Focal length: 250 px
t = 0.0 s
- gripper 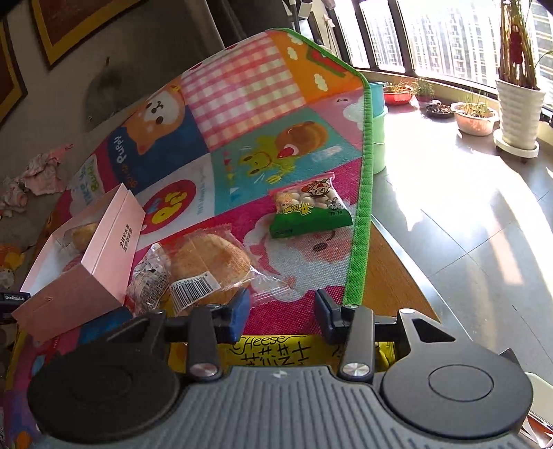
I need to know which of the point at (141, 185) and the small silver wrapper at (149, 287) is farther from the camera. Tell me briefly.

The point at (141, 185).

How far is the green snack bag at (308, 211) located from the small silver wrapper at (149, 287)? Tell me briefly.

Around 161 mm, point to point.

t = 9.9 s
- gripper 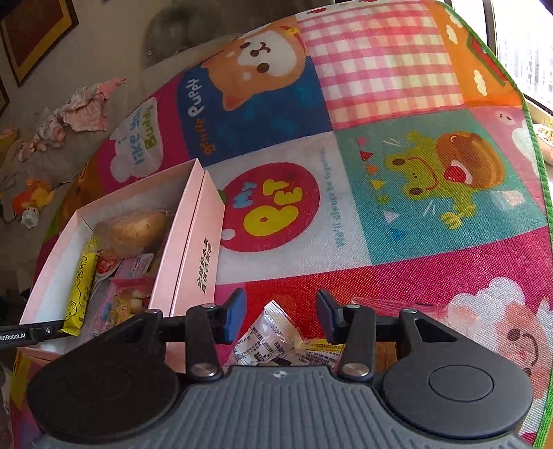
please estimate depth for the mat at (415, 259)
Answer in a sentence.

I'd say 176 mm.

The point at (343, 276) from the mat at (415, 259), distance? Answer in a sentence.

I'd say 57 mm.

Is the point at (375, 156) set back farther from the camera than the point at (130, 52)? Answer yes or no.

No.

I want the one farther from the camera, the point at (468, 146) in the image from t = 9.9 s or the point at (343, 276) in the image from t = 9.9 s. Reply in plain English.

Probably the point at (468, 146) in the image from t = 9.9 s.

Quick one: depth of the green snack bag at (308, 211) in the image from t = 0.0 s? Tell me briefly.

226 mm.

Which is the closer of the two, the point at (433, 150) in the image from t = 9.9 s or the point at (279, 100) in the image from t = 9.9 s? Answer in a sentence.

The point at (433, 150) in the image from t = 9.9 s is in front.

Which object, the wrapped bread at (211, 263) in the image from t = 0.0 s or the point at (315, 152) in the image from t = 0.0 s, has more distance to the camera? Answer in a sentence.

The point at (315, 152) in the image from t = 0.0 s is farther.

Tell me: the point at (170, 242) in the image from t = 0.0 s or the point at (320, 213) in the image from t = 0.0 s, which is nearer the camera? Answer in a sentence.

The point at (320, 213) in the image from t = 0.0 s is closer to the camera.

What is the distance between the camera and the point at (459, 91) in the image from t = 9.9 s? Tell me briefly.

248 mm or so.

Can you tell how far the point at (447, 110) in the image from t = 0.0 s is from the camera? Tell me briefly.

1473 mm, roughly.

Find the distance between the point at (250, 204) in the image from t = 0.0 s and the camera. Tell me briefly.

About 293 mm from the camera.

